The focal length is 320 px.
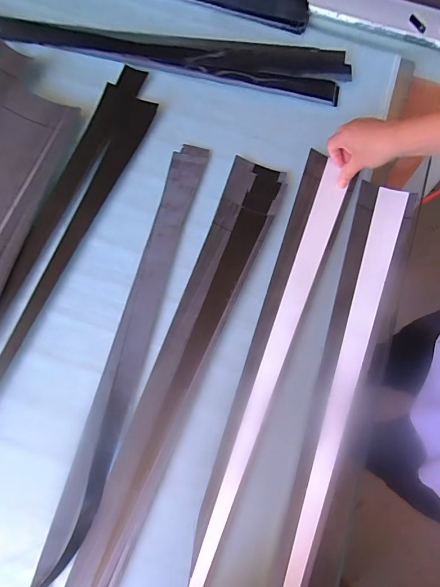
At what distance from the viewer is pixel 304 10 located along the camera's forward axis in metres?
0.740

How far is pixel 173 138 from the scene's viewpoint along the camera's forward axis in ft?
2.099

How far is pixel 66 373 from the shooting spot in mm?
500

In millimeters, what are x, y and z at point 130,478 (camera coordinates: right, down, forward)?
(-127, 269, 429)

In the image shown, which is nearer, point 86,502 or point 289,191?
point 86,502

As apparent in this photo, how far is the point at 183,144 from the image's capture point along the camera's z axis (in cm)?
63.5

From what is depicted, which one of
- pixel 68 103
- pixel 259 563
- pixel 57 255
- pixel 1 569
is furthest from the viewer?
pixel 68 103

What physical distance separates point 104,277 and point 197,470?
0.340 m

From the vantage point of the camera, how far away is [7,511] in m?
0.436

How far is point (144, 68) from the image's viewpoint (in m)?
0.712

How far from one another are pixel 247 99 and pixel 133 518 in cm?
73.4

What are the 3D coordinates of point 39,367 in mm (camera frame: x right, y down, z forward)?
(-274, 123, 509)

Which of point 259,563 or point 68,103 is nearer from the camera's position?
point 259,563

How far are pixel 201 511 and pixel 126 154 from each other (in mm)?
608

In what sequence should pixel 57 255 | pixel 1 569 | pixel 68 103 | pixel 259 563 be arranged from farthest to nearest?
pixel 68 103
pixel 57 255
pixel 1 569
pixel 259 563

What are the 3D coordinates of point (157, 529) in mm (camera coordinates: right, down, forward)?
(-88, 339, 408)

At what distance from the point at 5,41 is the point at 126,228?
1.556ft

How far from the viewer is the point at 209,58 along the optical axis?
0.675 meters

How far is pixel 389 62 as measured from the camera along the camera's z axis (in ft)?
2.240

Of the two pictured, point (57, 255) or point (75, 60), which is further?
point (75, 60)

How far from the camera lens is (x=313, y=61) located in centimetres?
67.1

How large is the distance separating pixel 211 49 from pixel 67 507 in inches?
33.09

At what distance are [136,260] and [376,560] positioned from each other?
4.499 feet
